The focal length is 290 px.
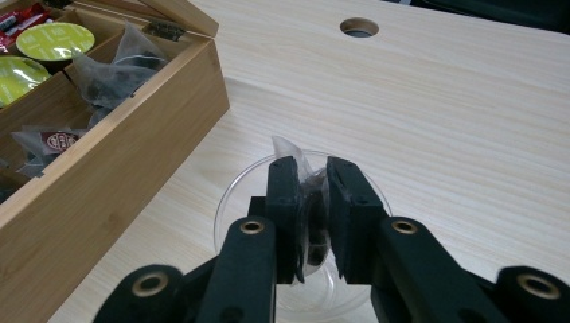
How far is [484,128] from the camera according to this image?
10.61 inches

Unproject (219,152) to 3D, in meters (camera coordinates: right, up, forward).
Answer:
(-0.057, 0.007, 0.260)

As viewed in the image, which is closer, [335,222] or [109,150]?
[335,222]

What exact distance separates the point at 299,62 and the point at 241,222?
0.295 metres

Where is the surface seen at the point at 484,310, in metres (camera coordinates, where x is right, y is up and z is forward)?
(0.032, -0.024, 0.046)

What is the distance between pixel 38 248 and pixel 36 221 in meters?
0.017

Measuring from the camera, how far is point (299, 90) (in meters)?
0.307

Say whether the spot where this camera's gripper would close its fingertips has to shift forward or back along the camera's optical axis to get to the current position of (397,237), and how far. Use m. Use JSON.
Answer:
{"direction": "back", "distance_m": 0.046}

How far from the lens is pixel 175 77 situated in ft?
0.689

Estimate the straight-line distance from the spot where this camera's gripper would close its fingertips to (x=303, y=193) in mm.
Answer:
23

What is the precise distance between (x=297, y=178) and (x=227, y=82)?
25.3 centimetres

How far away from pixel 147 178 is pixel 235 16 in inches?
11.18

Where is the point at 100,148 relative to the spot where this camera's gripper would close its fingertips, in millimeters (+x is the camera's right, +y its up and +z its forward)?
(-119, 14, 61)

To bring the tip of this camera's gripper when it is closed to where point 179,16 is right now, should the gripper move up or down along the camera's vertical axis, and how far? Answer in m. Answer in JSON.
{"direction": "up", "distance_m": 0.106}

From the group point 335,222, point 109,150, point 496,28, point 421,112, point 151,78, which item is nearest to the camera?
point 335,222

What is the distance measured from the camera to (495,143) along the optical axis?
0.258 metres

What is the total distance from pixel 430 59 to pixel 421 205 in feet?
0.647

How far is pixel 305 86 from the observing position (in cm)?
31.1

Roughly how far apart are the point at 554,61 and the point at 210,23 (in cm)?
37.6

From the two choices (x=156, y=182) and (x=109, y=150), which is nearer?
(x=109, y=150)

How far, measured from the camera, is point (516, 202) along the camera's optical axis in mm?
223

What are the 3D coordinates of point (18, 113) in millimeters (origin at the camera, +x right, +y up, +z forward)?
(-180, 32, 196)

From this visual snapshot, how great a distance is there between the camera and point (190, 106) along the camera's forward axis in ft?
0.777

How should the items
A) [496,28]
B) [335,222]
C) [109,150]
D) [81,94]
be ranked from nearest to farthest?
[335,222]
[109,150]
[81,94]
[496,28]

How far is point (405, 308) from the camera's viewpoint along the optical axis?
63mm

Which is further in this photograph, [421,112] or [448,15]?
[448,15]

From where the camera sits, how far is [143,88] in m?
0.198
